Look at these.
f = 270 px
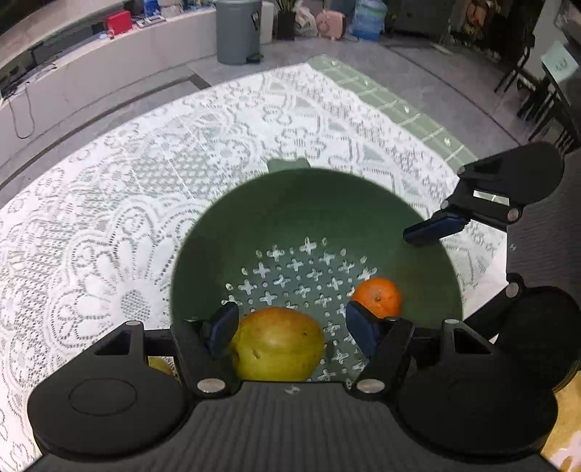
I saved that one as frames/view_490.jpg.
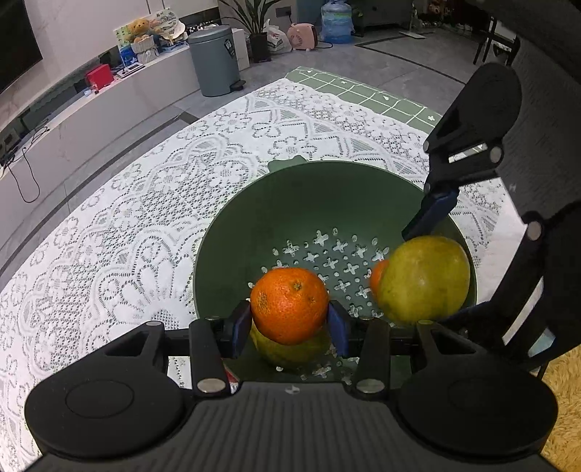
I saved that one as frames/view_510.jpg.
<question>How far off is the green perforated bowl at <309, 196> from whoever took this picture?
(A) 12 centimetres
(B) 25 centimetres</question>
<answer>B</answer>
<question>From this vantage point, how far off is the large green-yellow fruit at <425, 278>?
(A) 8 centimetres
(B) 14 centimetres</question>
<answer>B</answer>
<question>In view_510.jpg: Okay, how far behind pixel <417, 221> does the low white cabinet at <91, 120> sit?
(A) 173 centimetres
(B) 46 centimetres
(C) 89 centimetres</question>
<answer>C</answer>
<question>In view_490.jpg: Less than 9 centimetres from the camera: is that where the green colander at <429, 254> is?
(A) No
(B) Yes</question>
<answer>A</answer>
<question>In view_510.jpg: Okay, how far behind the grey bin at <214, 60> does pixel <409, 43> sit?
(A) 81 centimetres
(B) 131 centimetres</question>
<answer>A</answer>
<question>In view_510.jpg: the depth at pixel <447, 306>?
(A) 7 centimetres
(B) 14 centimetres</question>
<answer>B</answer>
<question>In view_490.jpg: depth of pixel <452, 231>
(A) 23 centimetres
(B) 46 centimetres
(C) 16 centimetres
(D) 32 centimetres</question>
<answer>C</answer>
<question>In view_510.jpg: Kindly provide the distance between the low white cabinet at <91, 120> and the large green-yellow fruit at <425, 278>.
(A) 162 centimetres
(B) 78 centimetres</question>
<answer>A</answer>
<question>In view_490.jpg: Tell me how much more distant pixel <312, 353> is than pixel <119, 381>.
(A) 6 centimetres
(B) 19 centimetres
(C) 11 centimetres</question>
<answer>C</answer>
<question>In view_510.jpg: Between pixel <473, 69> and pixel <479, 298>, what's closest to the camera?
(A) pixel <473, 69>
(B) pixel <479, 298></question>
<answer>B</answer>
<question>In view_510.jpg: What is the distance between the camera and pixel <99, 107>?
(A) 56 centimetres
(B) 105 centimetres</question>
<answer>B</answer>
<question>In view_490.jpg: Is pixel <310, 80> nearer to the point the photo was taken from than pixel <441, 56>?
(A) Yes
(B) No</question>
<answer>A</answer>
